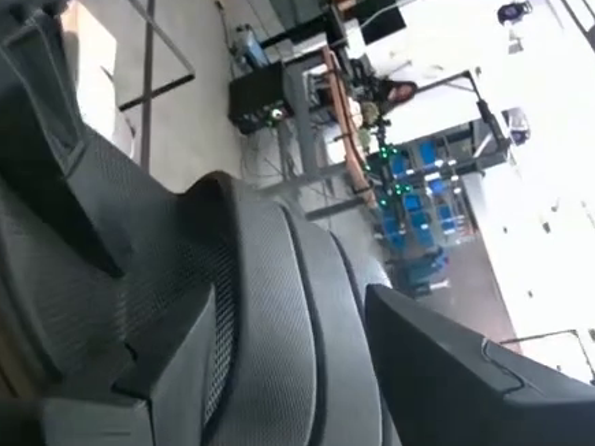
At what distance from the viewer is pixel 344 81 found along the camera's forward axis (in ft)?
12.281

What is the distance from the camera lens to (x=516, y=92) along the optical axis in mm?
4945

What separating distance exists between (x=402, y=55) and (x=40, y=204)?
5394mm

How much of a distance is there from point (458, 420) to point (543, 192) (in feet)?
17.435

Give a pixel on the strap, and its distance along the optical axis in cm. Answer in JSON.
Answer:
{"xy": [275, 297], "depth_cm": 11.3}

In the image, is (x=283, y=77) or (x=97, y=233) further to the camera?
(x=283, y=77)

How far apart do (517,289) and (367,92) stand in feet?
8.081

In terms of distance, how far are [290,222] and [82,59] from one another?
0.394 meters

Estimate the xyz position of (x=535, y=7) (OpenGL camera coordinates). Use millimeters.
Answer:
(2490, 2265, -4877)

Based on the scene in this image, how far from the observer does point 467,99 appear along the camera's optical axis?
4.479 m

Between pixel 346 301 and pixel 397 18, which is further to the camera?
pixel 397 18

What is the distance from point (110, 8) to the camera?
2363 millimetres

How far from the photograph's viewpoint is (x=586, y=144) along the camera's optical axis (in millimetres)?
4485

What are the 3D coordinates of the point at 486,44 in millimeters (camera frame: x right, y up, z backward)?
(2053, 1954, -5042)

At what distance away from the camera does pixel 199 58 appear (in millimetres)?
3371

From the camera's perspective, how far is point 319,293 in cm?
12.6

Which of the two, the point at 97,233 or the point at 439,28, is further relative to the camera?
the point at 439,28

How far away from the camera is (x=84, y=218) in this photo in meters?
0.100
